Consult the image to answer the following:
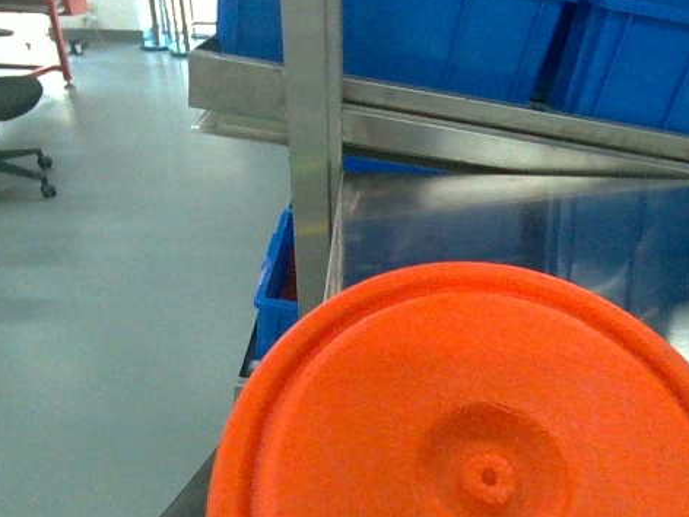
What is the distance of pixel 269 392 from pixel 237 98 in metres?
0.72

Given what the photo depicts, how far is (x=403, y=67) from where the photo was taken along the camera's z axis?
2.665ft

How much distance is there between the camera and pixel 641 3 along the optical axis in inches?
27.29

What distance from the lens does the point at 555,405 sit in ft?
0.23

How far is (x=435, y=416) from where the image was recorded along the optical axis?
2.76 inches

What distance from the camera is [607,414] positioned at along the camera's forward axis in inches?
2.66

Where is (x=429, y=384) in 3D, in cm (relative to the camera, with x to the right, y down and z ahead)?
(1.0, 1.5, 7.1)

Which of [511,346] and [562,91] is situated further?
[562,91]

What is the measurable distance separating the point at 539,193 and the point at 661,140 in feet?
0.71

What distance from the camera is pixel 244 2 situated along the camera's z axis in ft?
2.48

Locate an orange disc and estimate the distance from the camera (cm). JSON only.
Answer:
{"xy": [498, 470], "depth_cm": 6.9}

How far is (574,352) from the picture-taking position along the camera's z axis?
69 mm

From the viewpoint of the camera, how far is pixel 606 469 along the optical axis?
66mm

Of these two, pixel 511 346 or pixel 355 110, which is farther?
pixel 355 110

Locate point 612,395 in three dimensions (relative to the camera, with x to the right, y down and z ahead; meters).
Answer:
(0.032, 0.016, 0.068)

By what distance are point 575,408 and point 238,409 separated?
0.04 metres
